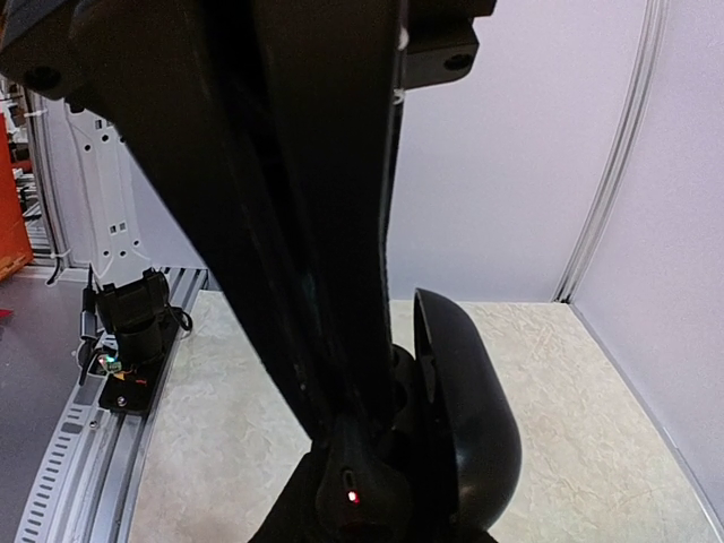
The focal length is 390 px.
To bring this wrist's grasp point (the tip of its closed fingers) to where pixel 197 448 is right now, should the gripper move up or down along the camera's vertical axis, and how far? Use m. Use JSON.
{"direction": "down", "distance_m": 0.142}

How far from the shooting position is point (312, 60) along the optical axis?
41 millimetres

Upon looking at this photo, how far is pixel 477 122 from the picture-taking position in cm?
56.5

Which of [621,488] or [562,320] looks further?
[562,320]

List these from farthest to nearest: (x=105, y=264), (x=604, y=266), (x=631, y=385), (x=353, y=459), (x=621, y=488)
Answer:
(x=604, y=266)
(x=631, y=385)
(x=621, y=488)
(x=105, y=264)
(x=353, y=459)

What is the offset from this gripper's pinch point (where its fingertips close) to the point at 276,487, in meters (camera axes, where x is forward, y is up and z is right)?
(0.254, -0.169, -0.091)

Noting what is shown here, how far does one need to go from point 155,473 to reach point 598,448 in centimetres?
54.9

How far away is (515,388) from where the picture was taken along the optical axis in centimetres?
50.9

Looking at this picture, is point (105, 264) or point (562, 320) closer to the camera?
point (105, 264)

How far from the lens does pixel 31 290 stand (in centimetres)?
51.1

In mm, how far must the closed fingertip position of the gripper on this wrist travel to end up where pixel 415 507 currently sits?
29

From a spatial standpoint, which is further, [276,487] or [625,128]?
[625,128]

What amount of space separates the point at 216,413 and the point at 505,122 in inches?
23.33

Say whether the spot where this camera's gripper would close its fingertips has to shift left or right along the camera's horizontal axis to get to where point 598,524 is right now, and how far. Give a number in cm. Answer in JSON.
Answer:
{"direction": "right", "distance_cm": 27.3}

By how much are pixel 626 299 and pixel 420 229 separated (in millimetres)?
410

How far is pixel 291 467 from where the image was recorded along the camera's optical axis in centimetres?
37.0

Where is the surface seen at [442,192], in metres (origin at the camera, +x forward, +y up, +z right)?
(0.625, 0.129, 0.132)

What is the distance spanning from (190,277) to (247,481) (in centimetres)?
39.4

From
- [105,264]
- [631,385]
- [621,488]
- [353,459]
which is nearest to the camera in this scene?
[353,459]

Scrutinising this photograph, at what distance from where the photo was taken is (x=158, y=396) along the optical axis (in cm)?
41.2

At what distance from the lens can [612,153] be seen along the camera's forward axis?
600mm

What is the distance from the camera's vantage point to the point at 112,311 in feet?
1.157

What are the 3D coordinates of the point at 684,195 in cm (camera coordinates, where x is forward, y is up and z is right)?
(46.2, 12.1, 51.5)

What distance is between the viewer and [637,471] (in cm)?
38.4

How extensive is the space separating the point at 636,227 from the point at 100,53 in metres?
0.756

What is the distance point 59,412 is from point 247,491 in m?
0.260

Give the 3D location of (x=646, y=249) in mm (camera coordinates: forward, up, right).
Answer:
(550, 36, 494)
